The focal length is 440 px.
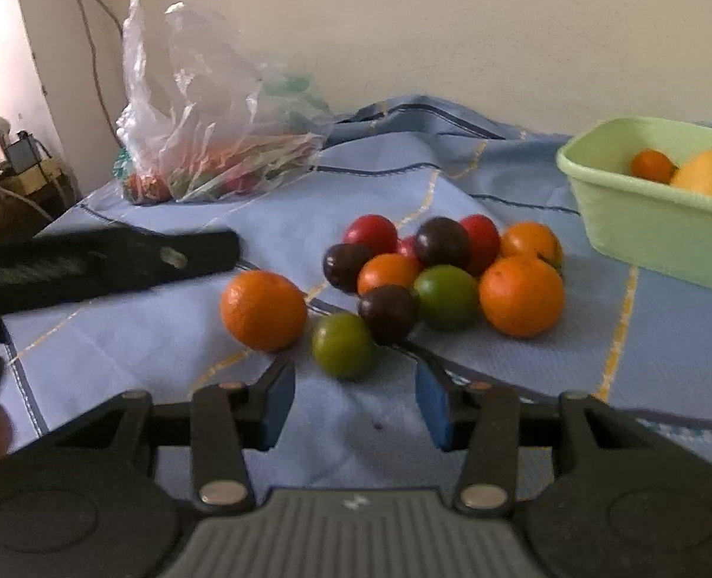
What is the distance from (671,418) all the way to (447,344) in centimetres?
10.2

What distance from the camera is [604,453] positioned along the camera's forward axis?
6.4 centimetres

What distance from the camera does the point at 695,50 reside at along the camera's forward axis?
0.235 metres

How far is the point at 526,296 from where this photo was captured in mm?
170

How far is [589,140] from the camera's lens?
247 mm

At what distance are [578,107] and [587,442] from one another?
35.8 cm

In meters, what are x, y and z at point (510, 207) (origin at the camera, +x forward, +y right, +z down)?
(0.285, 0.106, -0.055)

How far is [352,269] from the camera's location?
0.229 meters

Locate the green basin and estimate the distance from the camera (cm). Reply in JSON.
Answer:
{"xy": [683, 243], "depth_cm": 17.1}

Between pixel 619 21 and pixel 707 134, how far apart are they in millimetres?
116

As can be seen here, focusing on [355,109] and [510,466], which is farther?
[355,109]

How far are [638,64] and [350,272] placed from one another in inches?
11.82

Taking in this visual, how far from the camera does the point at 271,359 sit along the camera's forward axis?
0.666 feet

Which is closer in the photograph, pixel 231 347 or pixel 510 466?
pixel 510 466

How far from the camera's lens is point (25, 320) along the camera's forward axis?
0.931ft

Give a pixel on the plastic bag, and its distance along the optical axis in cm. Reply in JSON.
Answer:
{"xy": [210, 131], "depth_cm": 39.1}

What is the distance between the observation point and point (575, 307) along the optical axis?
0.622ft

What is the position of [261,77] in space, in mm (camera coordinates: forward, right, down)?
(391, -93, -207)

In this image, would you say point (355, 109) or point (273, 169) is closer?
point (273, 169)
